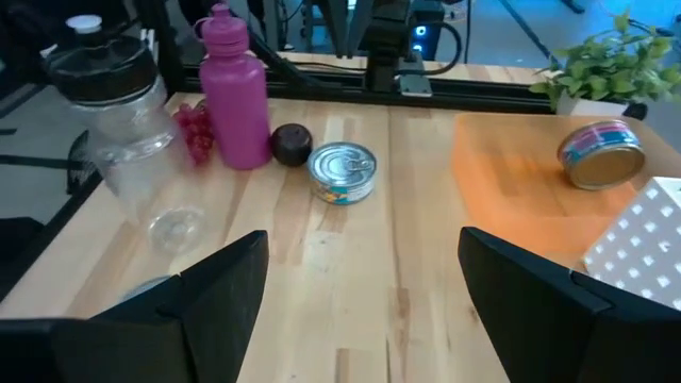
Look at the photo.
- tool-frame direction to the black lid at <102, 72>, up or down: up
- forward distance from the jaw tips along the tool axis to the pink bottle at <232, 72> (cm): 30.1
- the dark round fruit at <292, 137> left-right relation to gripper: left
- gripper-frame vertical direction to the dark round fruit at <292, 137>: down
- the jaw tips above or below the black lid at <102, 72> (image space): below
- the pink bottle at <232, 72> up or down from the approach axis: up
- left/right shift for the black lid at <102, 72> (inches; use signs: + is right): -6.6
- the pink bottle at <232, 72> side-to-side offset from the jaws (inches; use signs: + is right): -5.0
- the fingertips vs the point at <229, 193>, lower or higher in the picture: lower
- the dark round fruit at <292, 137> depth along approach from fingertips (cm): 34.3
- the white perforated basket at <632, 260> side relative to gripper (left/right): right
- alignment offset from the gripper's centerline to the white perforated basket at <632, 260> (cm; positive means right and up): [25.0, -11.1]
